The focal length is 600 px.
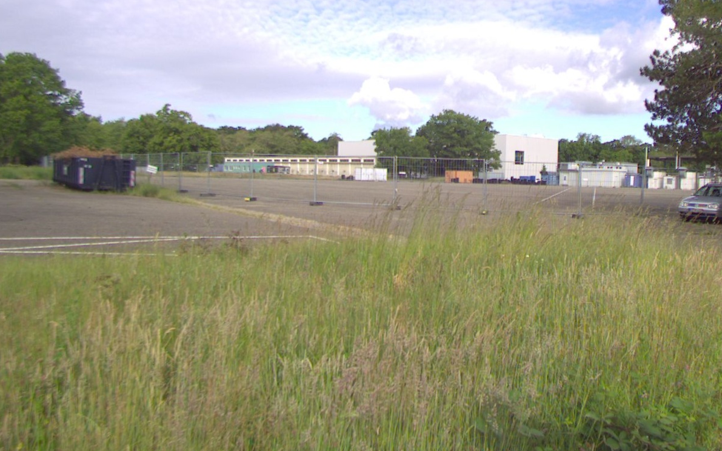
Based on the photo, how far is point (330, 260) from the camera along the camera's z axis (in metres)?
6.44

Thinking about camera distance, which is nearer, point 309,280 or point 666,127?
point 309,280

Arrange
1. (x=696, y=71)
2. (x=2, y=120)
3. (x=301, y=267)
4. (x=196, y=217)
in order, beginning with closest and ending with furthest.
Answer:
(x=301, y=267) → (x=196, y=217) → (x=696, y=71) → (x=2, y=120)

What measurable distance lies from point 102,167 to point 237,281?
26.9 m

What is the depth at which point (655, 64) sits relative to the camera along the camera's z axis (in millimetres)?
25113

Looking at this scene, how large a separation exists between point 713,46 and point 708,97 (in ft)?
27.8

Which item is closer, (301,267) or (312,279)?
(312,279)

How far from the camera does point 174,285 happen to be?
5.06 metres

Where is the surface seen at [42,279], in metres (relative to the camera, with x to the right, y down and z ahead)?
(-2.45, 0.39, 5.07)

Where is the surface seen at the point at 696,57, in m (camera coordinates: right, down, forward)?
(12.25, -5.89, 20.37)

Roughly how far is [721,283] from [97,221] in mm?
12644

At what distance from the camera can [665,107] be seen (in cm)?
2657

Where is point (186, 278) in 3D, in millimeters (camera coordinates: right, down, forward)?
(-1436, 420, 5312)

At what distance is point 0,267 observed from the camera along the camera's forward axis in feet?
20.0

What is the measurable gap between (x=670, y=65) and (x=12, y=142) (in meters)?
66.8

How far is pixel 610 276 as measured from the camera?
517cm

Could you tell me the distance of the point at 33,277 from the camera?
542cm

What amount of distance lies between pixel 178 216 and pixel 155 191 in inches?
473

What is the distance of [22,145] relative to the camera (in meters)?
74.3

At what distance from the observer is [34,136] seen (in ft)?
229

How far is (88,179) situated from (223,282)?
26.7 m

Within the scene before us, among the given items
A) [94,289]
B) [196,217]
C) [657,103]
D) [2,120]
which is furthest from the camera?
[2,120]

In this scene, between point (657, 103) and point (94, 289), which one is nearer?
point (94, 289)
